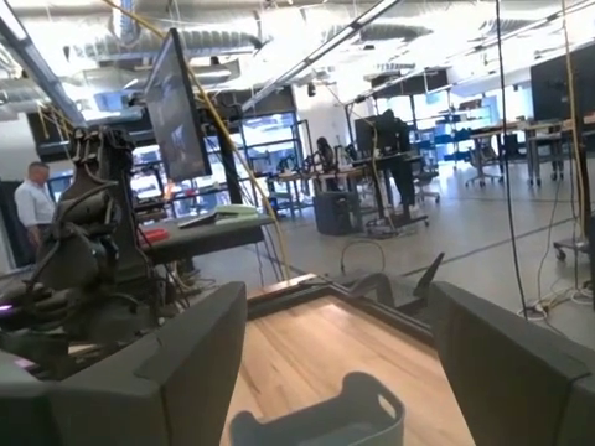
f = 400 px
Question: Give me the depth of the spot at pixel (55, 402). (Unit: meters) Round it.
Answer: 0.04 meters, roughly.

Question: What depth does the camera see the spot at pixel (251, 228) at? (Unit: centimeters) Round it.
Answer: 114 centimeters or so.

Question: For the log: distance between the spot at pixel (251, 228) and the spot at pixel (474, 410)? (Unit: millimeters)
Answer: Around 1074 millimeters.

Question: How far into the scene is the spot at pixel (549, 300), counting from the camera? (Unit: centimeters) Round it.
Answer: Its depth is about 244 centimeters.

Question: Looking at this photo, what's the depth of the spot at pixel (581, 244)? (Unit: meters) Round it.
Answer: 2.74 meters.

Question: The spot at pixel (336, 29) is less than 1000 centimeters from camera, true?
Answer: Yes.

